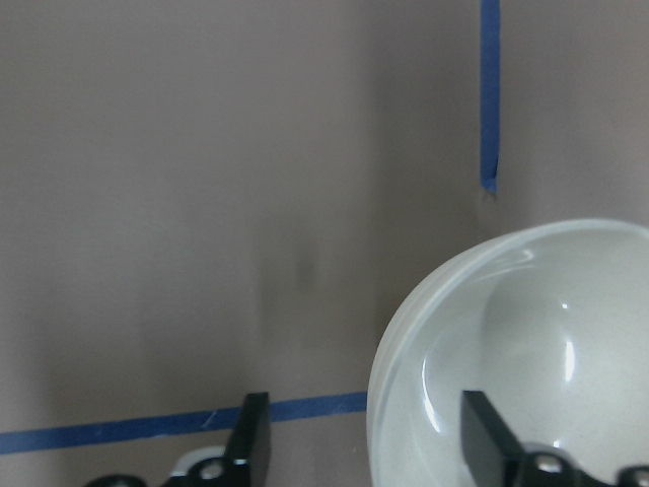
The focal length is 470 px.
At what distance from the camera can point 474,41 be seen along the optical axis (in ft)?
0.711

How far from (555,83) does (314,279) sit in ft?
0.488

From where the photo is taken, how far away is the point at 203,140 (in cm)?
20.2

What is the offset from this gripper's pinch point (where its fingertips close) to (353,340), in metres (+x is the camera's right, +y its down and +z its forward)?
(0.000, -0.012, 0.063)

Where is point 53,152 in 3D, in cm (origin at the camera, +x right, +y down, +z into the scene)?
(-11.2, -3.8, 19.3)

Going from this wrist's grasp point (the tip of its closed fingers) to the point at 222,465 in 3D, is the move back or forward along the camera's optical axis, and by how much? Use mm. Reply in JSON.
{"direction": "back", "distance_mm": 45}

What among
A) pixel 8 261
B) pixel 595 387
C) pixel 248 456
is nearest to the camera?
pixel 248 456

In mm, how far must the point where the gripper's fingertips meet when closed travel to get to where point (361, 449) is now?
83

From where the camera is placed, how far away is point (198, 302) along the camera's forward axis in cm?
20.9

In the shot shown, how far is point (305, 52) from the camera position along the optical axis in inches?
8.05

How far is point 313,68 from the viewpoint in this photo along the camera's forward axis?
0.676 ft

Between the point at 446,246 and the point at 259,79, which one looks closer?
the point at 259,79

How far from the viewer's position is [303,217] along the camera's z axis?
0.213 m

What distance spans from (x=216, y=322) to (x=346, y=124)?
0.349ft

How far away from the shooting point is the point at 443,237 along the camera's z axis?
0.225m

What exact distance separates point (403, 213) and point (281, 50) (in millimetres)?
90

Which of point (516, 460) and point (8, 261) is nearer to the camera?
point (516, 460)

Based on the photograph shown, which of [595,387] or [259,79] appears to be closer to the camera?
[259,79]

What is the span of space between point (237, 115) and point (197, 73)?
23mm

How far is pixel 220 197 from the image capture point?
20.5 cm

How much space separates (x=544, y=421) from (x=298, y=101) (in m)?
0.195

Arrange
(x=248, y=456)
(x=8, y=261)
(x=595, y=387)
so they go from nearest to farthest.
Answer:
(x=248, y=456) → (x=8, y=261) → (x=595, y=387)

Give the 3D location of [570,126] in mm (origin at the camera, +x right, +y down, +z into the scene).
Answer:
(119, -58, 230)

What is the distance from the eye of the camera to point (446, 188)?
223 millimetres

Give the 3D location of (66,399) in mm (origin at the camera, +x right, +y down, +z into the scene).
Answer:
(-114, 67, 205)

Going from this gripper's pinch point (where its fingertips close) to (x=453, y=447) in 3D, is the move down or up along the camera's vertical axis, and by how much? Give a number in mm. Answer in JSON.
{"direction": "down", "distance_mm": 41}

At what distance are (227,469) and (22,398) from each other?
0.138 metres
